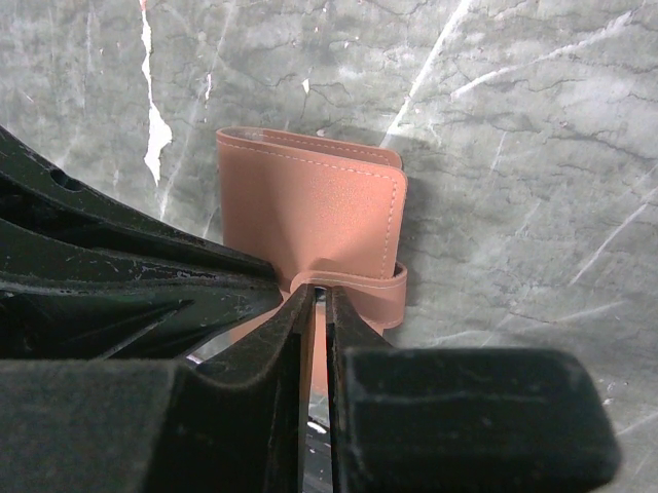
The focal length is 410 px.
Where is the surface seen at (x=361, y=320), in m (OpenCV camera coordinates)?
(0.006, 0.020, 0.104)

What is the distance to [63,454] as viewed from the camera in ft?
0.095

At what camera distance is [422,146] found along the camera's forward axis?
137 millimetres

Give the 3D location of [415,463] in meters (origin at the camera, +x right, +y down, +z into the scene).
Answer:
(0.006, 0.016, 0.028)

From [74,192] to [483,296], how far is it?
0.458 feet

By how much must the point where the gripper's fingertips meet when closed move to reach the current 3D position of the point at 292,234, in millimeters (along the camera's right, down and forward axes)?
(-14, -20, 6)

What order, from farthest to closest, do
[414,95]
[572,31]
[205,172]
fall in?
[205,172] > [414,95] > [572,31]

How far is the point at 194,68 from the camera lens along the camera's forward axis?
0.169m

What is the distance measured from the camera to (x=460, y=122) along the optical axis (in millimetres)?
128

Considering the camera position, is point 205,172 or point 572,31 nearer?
point 572,31

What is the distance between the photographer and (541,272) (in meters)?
0.133

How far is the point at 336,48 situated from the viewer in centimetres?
13.9

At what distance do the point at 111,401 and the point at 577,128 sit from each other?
12.8cm

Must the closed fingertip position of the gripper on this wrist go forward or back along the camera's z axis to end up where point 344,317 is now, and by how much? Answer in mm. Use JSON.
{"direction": "back", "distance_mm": 44}

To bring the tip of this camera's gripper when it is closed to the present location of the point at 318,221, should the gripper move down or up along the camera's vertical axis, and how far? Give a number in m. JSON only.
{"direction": "up", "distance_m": 0.025}

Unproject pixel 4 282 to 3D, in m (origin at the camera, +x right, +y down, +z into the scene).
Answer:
(-0.078, 0.009, 0.094)

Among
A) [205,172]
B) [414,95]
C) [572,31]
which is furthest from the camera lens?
[205,172]

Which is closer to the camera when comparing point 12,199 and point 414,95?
point 12,199

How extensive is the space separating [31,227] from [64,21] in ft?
0.475

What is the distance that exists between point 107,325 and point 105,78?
0.132m

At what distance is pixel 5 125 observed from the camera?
25.4 cm

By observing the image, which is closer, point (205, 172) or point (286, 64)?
point (286, 64)

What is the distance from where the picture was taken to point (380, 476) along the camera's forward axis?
0.092ft

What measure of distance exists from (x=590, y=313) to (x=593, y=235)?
0.088 feet

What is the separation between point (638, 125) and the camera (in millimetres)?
108

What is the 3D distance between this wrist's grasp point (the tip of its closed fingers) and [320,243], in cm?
1.7

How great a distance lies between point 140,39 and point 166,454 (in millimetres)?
197
